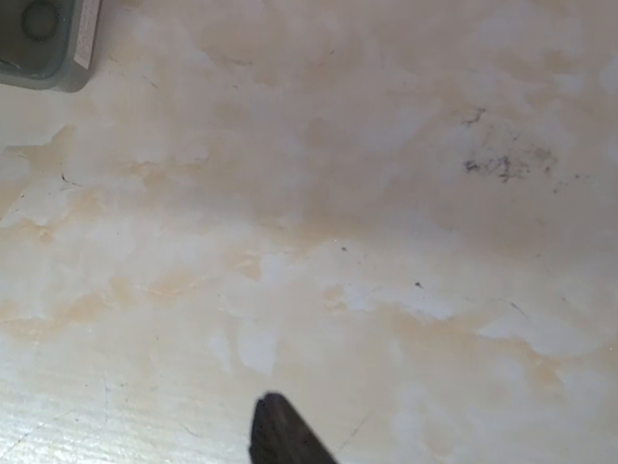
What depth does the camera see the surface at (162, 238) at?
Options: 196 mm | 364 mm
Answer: 196 mm
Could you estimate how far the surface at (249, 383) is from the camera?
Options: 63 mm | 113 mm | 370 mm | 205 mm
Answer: 205 mm
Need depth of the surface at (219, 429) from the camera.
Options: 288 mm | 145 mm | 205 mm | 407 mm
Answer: 205 mm
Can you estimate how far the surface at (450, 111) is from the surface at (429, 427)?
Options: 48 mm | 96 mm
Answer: 96 mm
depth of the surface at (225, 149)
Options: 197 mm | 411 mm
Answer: 197 mm
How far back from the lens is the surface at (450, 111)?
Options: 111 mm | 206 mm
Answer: 206 mm
